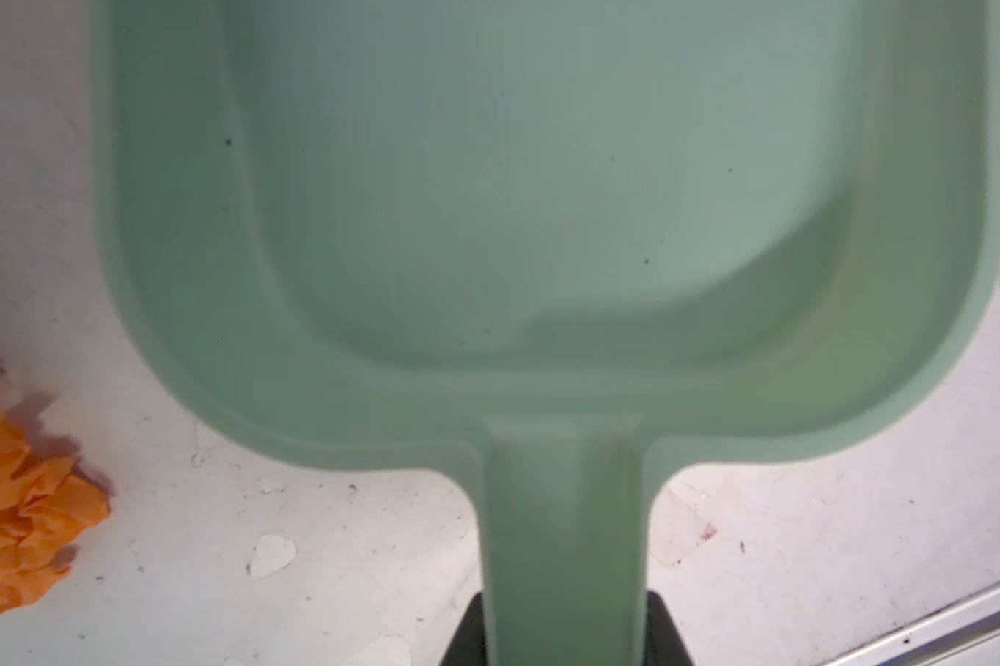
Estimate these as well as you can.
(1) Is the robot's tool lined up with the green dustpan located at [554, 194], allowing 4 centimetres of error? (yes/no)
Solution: no
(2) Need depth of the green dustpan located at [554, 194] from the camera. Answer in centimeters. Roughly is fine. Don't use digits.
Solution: ten centimetres
